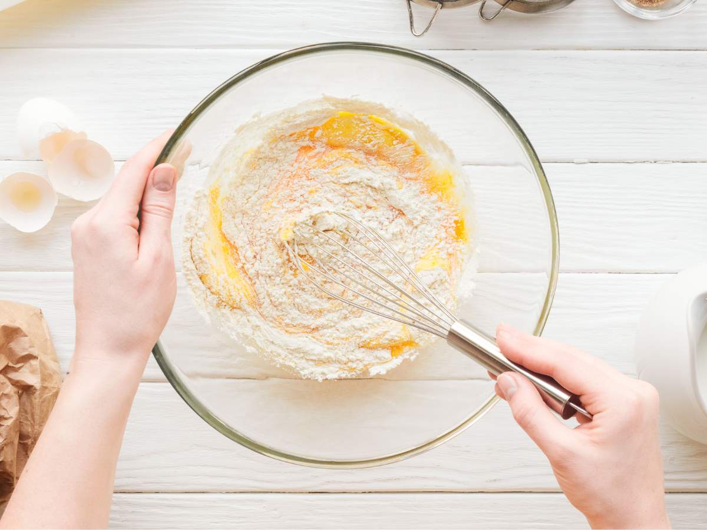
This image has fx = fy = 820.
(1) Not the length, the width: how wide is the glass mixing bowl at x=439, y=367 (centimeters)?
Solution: about 27.0cm
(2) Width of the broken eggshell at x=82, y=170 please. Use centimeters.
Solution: about 4.5cm
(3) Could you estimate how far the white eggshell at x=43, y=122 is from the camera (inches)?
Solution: about 22.1in
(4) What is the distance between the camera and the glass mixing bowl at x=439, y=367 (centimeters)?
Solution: about 52.9cm
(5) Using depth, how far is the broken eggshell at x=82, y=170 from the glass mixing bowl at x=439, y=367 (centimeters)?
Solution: about 27.7cm
